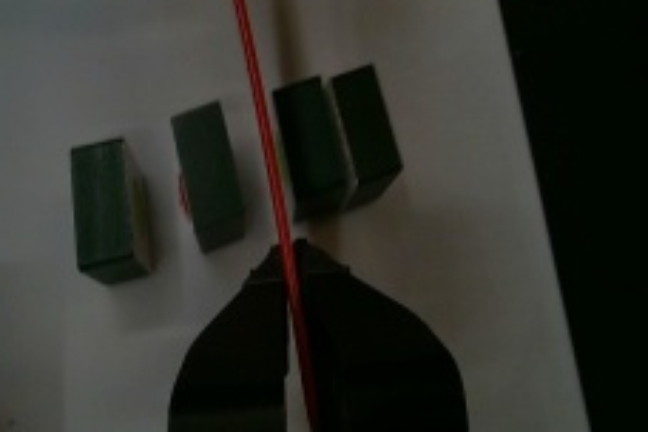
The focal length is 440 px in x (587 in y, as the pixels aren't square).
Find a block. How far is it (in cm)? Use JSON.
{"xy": [206, 152], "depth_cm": 16.5}
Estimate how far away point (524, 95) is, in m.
0.211
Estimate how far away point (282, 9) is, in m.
0.215
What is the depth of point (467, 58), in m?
0.214
